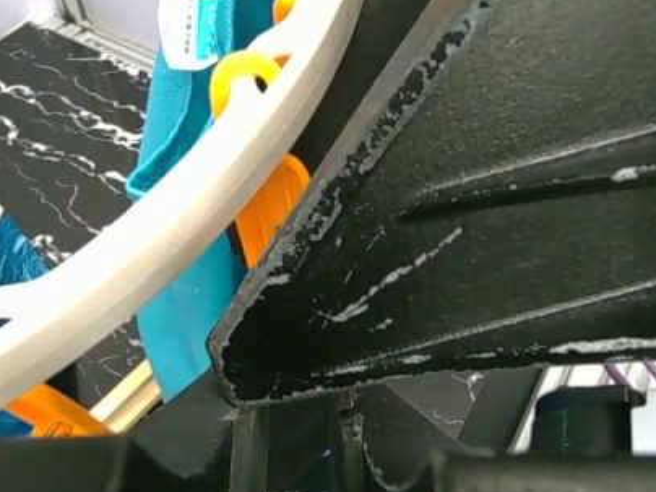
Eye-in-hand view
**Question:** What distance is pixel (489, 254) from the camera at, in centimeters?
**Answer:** 8.1 cm

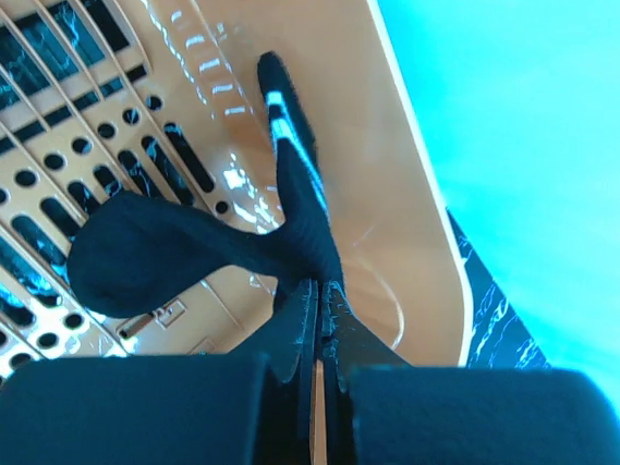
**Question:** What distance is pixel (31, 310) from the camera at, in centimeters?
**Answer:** 23.8 cm

